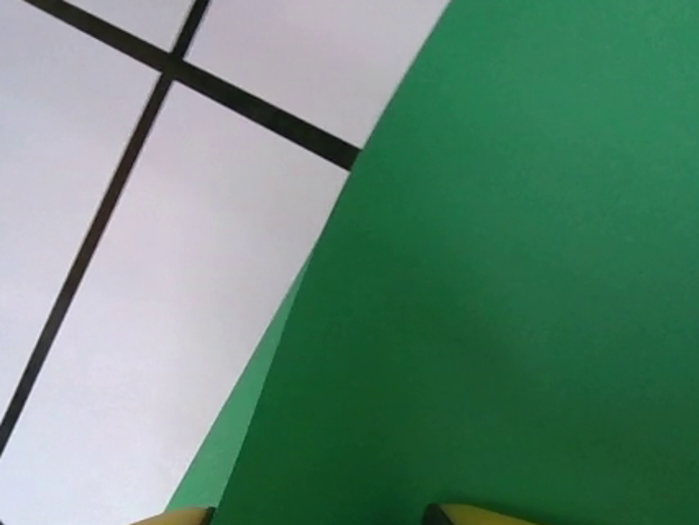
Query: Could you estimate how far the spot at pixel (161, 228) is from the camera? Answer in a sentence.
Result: It's roughly 0.118 metres from the lens.
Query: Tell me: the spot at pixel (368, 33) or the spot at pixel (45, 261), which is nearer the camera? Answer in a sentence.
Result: The closer one is the spot at pixel (368, 33).
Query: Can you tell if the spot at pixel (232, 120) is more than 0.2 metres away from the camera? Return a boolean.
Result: False
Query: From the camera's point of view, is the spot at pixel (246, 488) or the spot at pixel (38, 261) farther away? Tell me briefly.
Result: Farther: the spot at pixel (38, 261)
